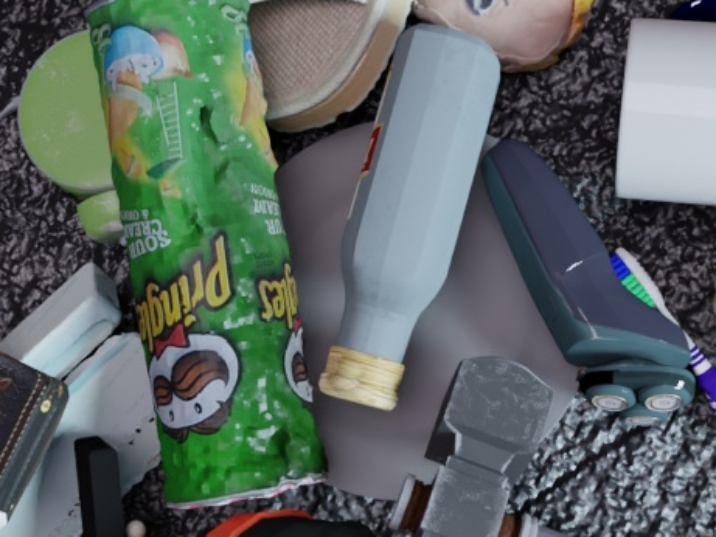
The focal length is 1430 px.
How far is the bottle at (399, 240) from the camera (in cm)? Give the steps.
Edges: (457, 31), (352, 404)
Actual span across the line of sight ≈ 17.0 cm
Span in pixels = sqrt((457 - 352)^2 + (404 - 31)^2) = 387 px
Distance from the camera = focal length * actual span / span in pixels = 1430 * 17.0 / 387 = 62.8 cm
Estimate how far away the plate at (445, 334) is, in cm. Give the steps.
Edges: (294, 157), (431, 482)
Actual span across the line of sight ≈ 16.4 cm
Span in pixels = sqrt((431 - 294)^2 + (482 - 157)^2) = 353 px
Distance from the camera = focal length * actual span / span in pixels = 1430 * 16.4 / 353 = 66.4 cm
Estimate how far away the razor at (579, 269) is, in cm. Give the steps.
Edges: (483, 155), (684, 404)
Actual span across the line of sight ≈ 14.0 cm
Span in pixels = sqrt((684 - 483)^2 + (404 - 155)^2) = 320 px
Distance from the camera = focal length * actual span / span in pixels = 1430 * 14.0 / 320 = 62.6 cm
